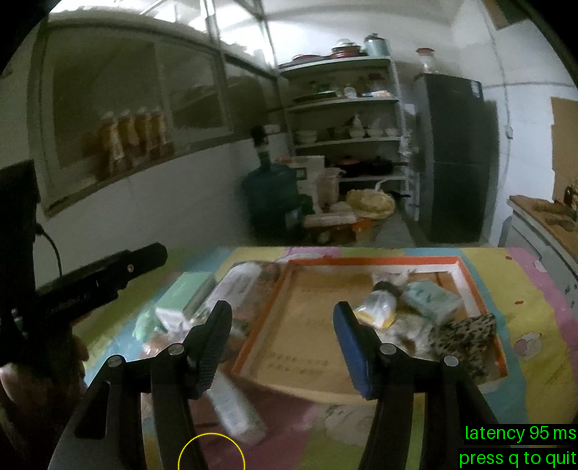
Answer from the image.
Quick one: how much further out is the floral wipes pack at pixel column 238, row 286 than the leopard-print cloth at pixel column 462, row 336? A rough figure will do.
The floral wipes pack at pixel column 238, row 286 is 0.13 metres farther back.

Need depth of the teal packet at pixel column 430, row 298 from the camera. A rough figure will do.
Roughly 0.23 metres.

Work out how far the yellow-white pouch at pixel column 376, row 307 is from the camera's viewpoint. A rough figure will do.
About 0.24 metres from the camera.

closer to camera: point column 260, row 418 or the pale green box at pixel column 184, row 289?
That would be point column 260, row 418.

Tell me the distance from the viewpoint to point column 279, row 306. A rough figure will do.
Approximately 0.33 metres.

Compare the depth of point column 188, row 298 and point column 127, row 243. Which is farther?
Looks like point column 127, row 243.

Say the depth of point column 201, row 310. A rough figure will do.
Roughly 0.27 metres from the viewpoint.

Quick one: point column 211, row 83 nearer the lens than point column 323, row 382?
no

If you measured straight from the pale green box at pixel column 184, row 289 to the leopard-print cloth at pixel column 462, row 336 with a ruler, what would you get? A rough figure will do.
0.37 metres or so.

